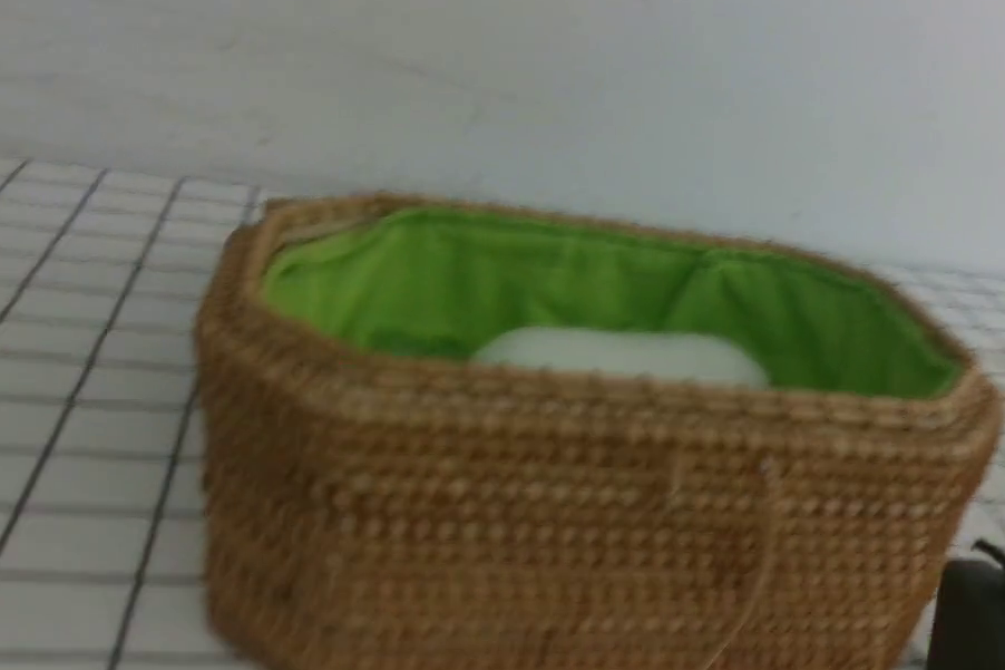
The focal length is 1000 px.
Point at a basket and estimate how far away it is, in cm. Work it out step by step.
Location: (584, 543)
Edge pixels: (207, 437), (963, 512)
Span in pixels = sqrt((963 - 207)**2 + (512 - 437)**2) = 760 px
Physical span ~ 23.4 cm
Depth = focal length * physical span / span in pixels = 1000 * 23.4 / 760 = 30.8 cm
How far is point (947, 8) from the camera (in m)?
0.794
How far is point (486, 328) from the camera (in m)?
0.434
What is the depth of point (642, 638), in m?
0.305
